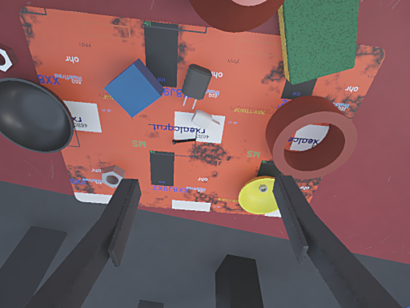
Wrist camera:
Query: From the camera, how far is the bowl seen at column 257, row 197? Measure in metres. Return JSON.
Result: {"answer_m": 0.420}
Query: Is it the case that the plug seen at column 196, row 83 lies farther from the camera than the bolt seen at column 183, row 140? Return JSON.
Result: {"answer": false}
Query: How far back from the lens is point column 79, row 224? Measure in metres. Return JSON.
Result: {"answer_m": 1.580}
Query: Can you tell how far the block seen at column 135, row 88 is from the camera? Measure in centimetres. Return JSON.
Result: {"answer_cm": 28.4}
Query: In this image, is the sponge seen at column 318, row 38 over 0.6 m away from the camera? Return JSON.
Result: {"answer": false}
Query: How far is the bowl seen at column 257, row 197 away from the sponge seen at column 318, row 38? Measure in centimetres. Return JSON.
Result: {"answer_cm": 26.4}
